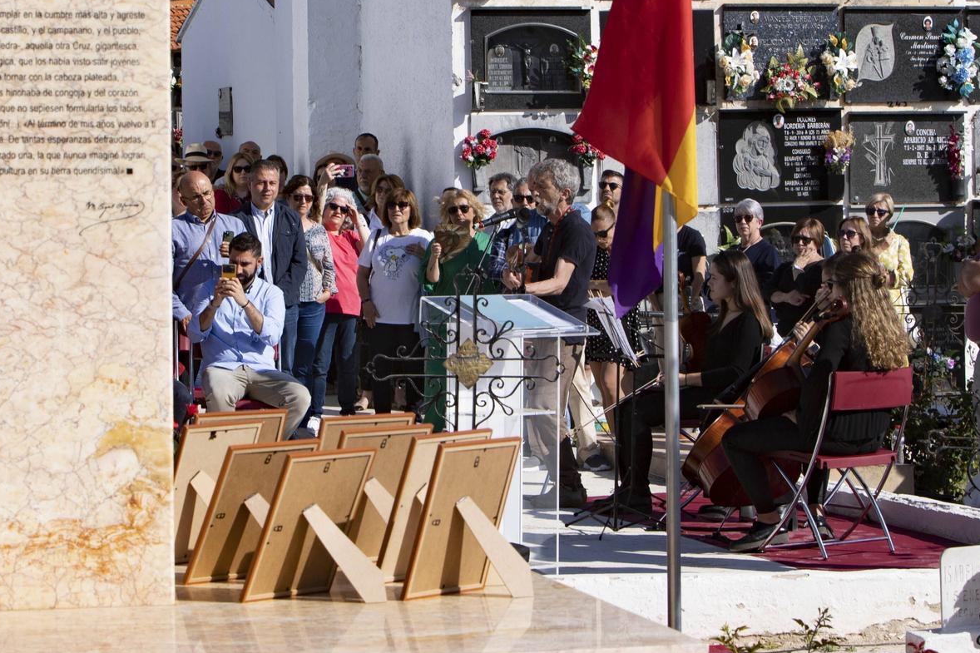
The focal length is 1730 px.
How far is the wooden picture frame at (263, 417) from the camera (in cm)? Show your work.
Edges: (191, 422), (285, 422)
Physical span ≈ 29.7 cm
Span in the image = 285 - 191 = 94 px
Distance from the camera = focal length * physical span / span in the image = 1730 * 29.7 / 94 = 546.6 cm
